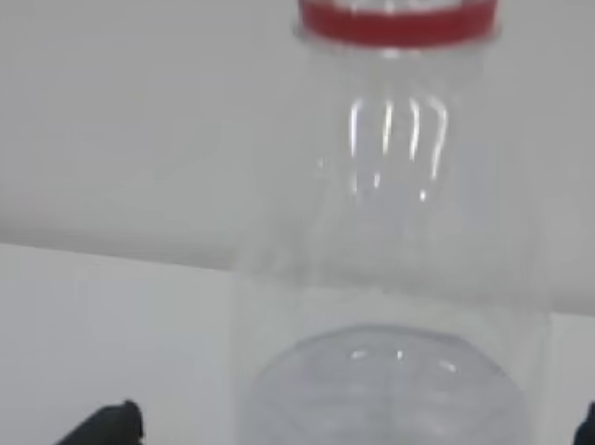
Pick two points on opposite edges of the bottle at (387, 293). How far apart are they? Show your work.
True size ≈ 17.2 cm
Edges: (234, 293), (544, 293)
Apparent size = 544 - 234 = 310 px
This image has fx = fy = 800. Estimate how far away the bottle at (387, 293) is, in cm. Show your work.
Distance = focal length * true size / apparent size = 800 * 17.2 / 310 = 44.4 cm
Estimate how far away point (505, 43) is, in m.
0.378
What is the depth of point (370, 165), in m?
0.425
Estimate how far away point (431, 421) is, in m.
0.143
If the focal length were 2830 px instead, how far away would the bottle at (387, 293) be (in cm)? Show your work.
Distance = focal length * true size / apparent size = 2830 * 17.2 / 310 = 157.0 cm
